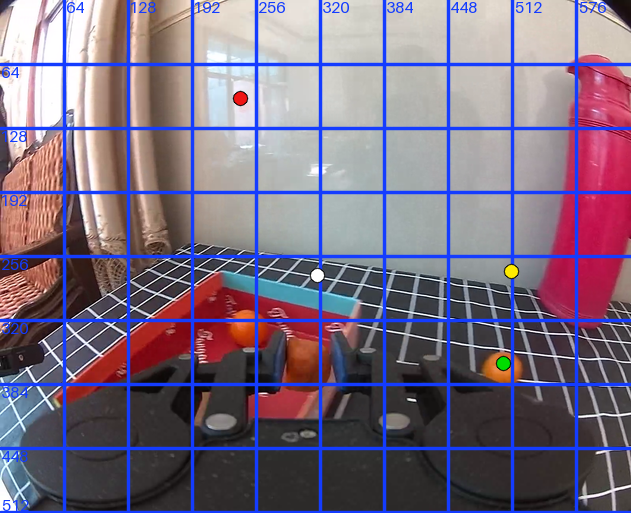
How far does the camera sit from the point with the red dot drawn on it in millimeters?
480 millimetres
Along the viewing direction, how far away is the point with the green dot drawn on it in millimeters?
215 millimetres
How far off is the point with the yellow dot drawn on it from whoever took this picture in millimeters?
413 millimetres
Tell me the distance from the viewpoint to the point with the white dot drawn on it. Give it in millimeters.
455 millimetres
